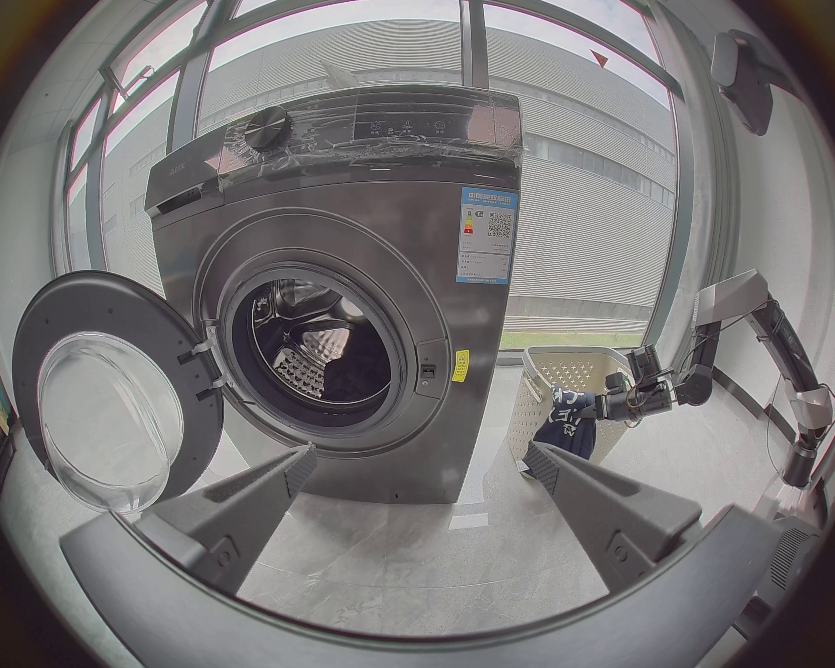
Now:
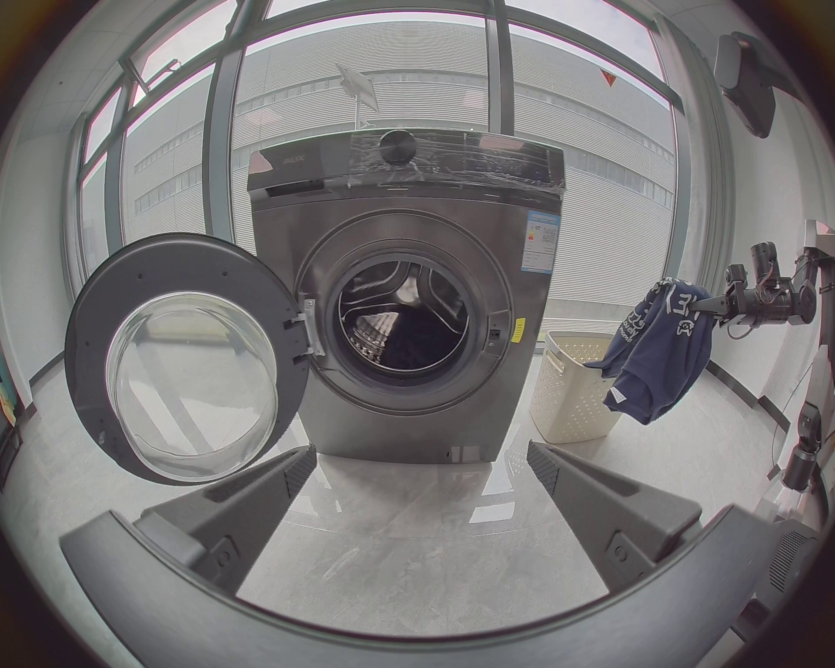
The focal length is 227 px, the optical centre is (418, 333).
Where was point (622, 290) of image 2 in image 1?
[622, 289]
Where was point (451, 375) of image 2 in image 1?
[378, 417]
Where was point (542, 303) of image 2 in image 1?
[496, 328]
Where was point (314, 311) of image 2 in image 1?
[216, 340]
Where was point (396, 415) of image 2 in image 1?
[327, 454]
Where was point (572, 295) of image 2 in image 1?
[568, 294]
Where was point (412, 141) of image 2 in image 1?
[284, 117]
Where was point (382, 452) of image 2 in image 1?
[325, 487]
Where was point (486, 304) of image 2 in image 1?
[410, 330]
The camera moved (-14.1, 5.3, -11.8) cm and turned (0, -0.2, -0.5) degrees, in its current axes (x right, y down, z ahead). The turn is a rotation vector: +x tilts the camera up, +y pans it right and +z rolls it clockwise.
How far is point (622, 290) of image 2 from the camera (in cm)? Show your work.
Same point in image 1: (622, 289)
Lens distortion: too large to triangulate
Depth by eye ≈ 119.8 cm
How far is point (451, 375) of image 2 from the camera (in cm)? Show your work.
Same point in image 1: (378, 417)
Lens distortion: small
Corrected for the turn = (378, 417) rotated by (0, 0.2, 0.5) degrees = (378, 417)
Disparity in x = 378 - 451 = -73 px
Pixels from centre = 378 - 418 = -40 px
Depth = (focal length · move right - pixels from centre · move ahead) / disparity = (227 · (-14.1) - (-40) · (-11.8)) / (-73) = (-3200.7 - 472) / (-73) = -3672.7 / (-73) = 50.3 cm
